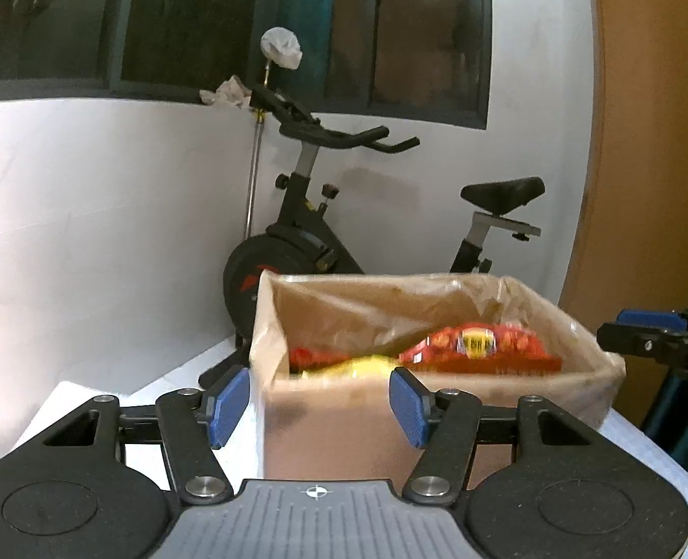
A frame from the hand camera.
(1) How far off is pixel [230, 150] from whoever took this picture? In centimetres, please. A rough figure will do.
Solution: About 139 centimetres
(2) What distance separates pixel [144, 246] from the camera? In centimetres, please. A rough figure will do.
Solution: About 110 centimetres
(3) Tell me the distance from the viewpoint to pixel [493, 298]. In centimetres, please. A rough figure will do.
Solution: About 42 centimetres
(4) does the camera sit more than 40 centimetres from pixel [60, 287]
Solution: Yes
